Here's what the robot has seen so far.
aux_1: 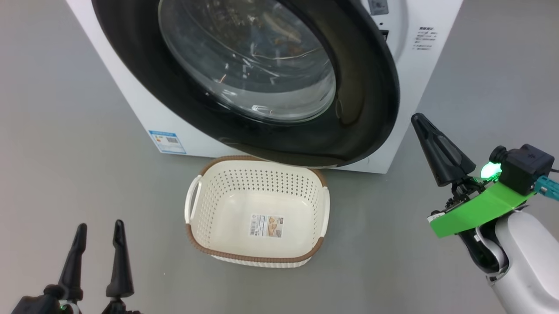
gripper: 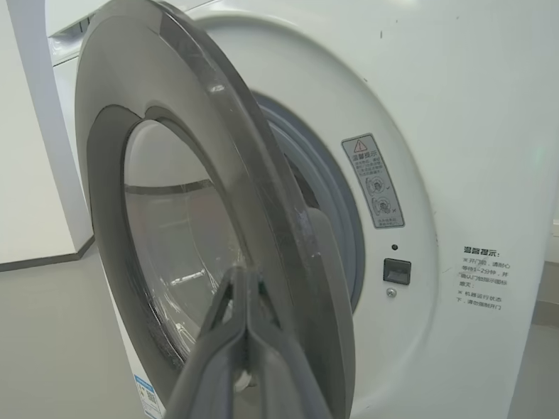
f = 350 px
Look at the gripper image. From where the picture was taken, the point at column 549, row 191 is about 0.220 metres away.
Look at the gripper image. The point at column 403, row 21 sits 0.233 metres from the camera.
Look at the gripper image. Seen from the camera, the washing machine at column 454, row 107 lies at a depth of 0.231 metres.
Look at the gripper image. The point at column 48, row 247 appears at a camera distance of 1.429 metres.
